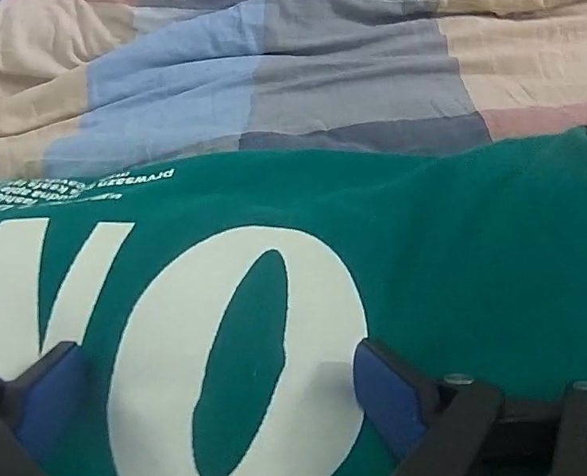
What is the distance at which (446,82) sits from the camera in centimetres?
44.1

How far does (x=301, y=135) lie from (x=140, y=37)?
23.8 centimetres

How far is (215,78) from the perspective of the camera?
0.508m

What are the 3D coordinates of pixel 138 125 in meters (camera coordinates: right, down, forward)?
(-0.127, -0.093, 0.470)

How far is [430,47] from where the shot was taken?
0.484 metres

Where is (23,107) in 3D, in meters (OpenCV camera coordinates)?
(-0.273, -0.133, 0.547)

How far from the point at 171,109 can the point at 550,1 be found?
37.6 cm

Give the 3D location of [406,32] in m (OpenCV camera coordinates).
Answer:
(0.106, -0.186, 0.511)

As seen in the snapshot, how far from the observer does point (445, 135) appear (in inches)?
14.78

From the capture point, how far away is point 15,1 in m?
0.648

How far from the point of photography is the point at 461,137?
371mm

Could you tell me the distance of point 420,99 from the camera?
0.422 metres

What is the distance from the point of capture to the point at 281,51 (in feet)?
1.725

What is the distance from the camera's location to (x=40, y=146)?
47.8 cm
